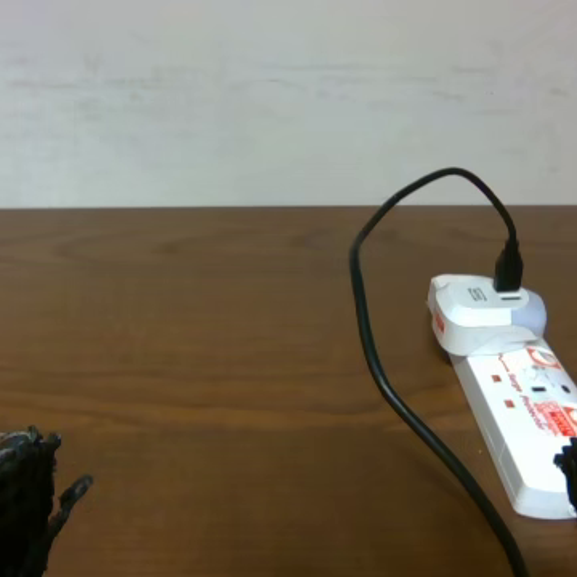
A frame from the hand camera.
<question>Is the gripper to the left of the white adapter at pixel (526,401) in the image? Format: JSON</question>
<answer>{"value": true}</answer>
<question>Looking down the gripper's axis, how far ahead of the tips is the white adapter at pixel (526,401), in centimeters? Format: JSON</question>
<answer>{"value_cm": 18.0}</answer>
